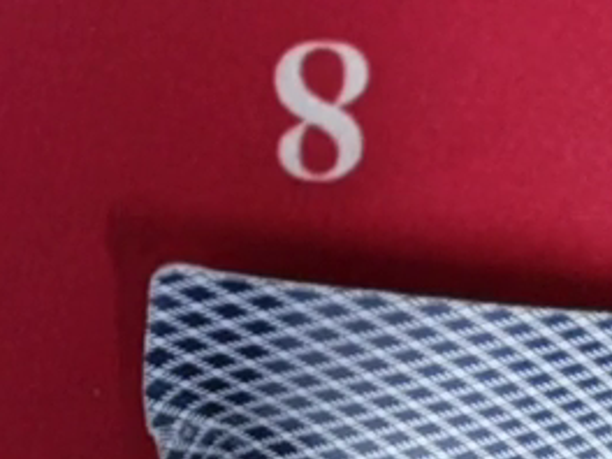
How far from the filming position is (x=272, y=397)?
86 mm

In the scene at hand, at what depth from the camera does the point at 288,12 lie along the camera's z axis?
71 mm

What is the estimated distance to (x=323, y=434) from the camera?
0.088 m

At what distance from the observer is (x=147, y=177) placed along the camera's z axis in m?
0.077

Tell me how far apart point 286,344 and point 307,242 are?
0.011 meters

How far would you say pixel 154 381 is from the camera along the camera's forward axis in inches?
3.33

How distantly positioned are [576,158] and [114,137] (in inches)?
1.82

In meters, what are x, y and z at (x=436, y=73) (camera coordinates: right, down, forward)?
(0.013, -0.015, 0.073)

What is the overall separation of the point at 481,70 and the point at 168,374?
4.5cm

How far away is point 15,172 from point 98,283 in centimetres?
1.5

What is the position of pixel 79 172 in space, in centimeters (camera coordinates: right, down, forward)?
(-2.3, -0.6, 7.6)

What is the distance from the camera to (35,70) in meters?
0.072

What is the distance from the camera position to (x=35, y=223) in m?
0.079

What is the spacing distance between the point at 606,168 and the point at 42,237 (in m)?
0.059

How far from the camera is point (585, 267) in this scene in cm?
8.3

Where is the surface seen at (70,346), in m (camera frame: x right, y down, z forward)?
(-0.026, 0.013, 0.085)

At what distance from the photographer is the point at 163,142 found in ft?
0.247
